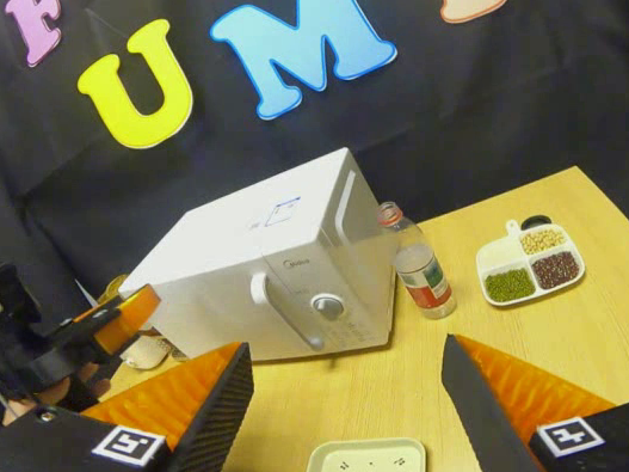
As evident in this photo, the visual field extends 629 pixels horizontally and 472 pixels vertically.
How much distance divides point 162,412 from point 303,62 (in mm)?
775

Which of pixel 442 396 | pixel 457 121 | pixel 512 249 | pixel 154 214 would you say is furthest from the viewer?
pixel 154 214

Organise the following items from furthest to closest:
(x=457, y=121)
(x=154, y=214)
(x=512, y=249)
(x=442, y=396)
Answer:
(x=154, y=214) > (x=457, y=121) > (x=512, y=249) > (x=442, y=396)

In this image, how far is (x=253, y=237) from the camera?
51.9 centimetres

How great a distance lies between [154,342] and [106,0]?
37.83 inches

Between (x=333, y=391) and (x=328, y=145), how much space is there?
0.55 meters

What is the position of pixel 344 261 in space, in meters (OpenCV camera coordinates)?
(0.037, 0.036, 0.480)

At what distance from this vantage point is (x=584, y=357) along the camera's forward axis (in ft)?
1.16

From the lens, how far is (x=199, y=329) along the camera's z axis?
60.8 centimetres

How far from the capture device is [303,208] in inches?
20.25

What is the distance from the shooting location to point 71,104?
0.86m

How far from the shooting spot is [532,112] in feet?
2.18

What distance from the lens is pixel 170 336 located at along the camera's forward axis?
25.81 inches

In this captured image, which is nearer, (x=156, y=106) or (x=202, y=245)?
(x=202, y=245)

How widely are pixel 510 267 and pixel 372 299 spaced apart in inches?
8.49

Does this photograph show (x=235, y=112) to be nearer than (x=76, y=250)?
Yes

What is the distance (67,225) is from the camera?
41.90 inches

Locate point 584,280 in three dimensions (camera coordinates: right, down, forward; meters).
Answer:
(0.374, 0.085, 0.440)

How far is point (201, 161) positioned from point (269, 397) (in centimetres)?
61.6

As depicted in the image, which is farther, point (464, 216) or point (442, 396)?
point (464, 216)

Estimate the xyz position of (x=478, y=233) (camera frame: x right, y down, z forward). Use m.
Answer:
(0.301, 0.001, 0.664)

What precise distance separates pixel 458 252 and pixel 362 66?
45.9 centimetres

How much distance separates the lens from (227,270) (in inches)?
19.40
